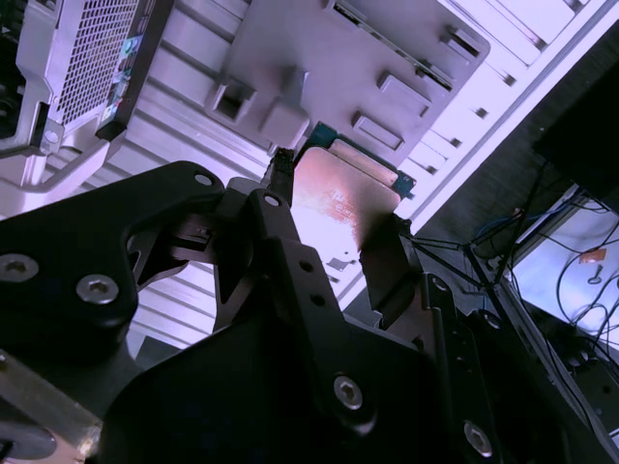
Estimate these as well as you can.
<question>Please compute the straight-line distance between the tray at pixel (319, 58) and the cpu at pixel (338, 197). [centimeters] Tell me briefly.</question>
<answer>I get 27.8 cm.</answer>
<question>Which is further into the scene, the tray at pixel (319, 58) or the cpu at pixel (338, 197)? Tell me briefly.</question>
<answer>That's the tray.</answer>
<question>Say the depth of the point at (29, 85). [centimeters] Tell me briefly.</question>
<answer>It's roughly 24.8 cm from the lens.</answer>
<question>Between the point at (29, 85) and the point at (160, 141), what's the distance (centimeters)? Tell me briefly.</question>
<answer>Roughly 18.4 cm in a straight line.</answer>
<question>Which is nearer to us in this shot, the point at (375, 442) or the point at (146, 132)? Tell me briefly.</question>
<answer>The point at (375, 442), by the look of it.</answer>
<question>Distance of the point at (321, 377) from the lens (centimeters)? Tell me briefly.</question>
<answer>I'd estimate 6.2 cm.</answer>
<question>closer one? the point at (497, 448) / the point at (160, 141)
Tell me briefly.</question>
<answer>That's the point at (497, 448).</answer>
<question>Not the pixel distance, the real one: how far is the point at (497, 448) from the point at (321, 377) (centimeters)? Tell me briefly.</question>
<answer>My estimate is 3.5 cm.</answer>
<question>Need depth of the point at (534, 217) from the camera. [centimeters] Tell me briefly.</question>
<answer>Its depth is about 121.4 cm.</answer>
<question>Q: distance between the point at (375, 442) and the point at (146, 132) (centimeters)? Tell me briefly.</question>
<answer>43.4 cm</answer>
